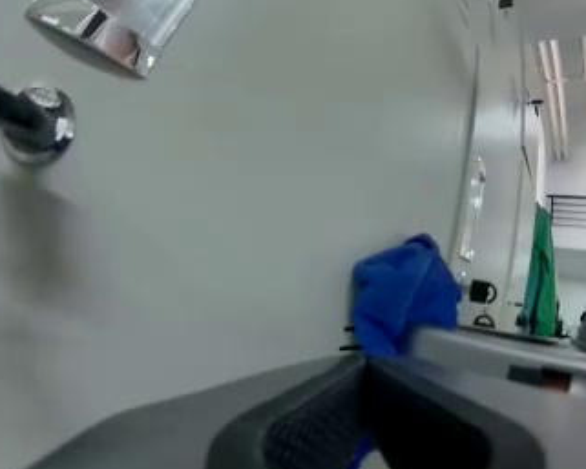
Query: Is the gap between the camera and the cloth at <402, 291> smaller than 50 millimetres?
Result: No.
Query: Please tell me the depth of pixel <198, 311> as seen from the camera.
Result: Approximately 3.7 inches.
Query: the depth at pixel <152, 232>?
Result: Approximately 3.3 inches.
